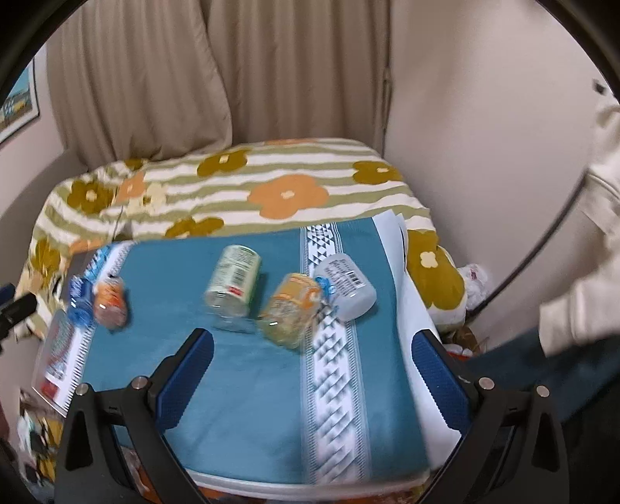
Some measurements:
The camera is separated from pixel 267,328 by 26.7 cm.
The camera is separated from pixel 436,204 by 88.4 cm.
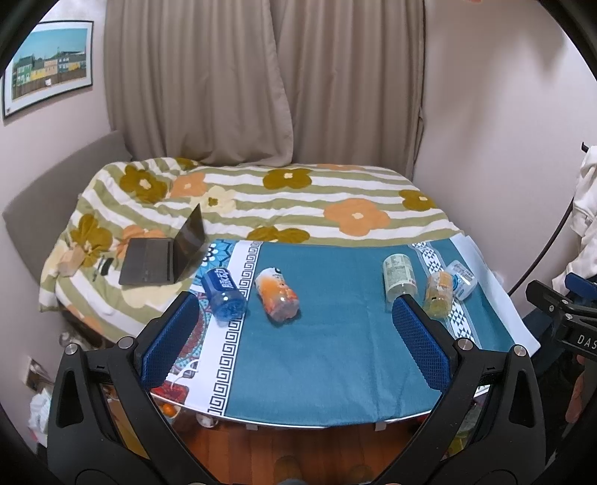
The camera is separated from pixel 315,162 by 154.6 cm.
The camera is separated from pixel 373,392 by 26.8 cm.
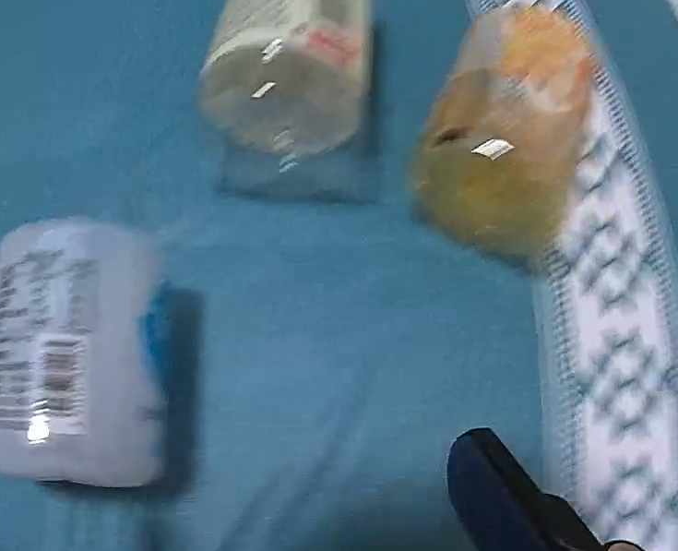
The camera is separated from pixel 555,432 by 19.2 cm.
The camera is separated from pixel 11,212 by 21.9 cm.
